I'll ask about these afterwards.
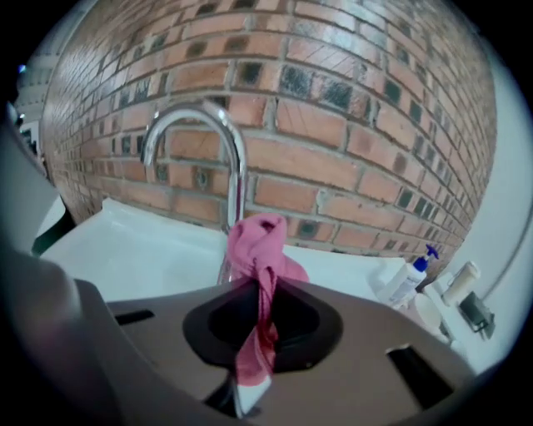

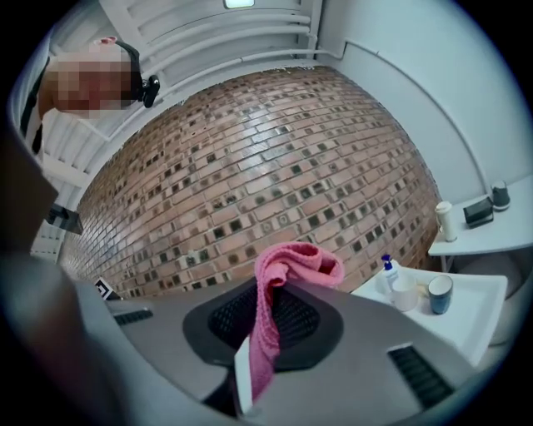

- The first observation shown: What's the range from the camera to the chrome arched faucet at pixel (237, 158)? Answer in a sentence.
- The chrome arched faucet at pixel (237, 158) is at a depth of 12.7 cm.
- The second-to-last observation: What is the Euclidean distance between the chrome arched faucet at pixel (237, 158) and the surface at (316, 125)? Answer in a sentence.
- The Euclidean distance from the chrome arched faucet at pixel (237, 158) to the surface at (316, 125) measures 14.1 cm.
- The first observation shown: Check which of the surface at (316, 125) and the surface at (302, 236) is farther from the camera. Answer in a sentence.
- Of the surface at (316, 125) and the surface at (302, 236), the one sitting further away is the surface at (302, 236).
